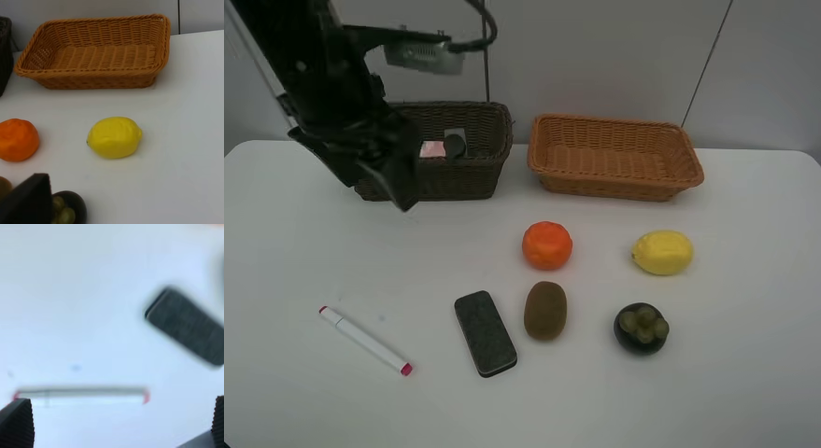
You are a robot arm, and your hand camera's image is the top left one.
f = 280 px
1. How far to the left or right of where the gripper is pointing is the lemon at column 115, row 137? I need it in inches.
Approximately 1.6 inches left.
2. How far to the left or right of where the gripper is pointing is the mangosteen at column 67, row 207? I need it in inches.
Approximately 3.7 inches left.
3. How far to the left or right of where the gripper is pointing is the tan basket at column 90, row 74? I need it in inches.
Approximately 3.6 inches left.
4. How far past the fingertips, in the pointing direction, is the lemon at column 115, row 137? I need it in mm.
277 millimetres in the pointing direction.
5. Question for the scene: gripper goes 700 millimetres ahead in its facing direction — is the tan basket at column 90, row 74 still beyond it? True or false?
False
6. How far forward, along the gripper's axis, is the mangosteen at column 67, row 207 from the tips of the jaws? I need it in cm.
Something like 18.2 centimetres.
